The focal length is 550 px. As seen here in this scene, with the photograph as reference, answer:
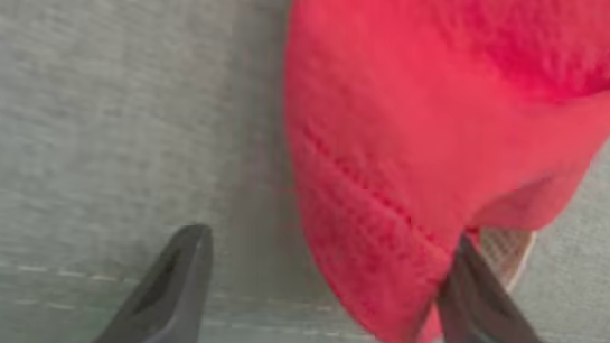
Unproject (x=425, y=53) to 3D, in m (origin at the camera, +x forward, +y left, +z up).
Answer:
(0.112, -0.024, 0.024)

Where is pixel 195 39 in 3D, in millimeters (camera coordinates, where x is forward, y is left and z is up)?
(112, 22, 26)

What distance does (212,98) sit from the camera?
0.11 m

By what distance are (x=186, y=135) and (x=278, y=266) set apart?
0.04 m

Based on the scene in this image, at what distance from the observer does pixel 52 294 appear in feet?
0.33

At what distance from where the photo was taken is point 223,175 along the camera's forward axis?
0.12m

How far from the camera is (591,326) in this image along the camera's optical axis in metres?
0.19

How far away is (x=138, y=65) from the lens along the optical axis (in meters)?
0.11

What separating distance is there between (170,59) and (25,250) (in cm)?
4.5

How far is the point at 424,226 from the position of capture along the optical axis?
0.10 m

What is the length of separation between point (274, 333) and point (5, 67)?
7.8cm

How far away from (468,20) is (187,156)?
0.211 feet

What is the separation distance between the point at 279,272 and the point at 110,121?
0.05 m

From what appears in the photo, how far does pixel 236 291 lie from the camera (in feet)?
0.39

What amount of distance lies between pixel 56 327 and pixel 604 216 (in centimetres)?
17.1

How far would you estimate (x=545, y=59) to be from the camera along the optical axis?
0.381 feet

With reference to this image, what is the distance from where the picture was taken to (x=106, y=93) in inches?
4.05

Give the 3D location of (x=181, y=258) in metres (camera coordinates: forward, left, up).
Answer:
(0.093, 0.021, -0.015)
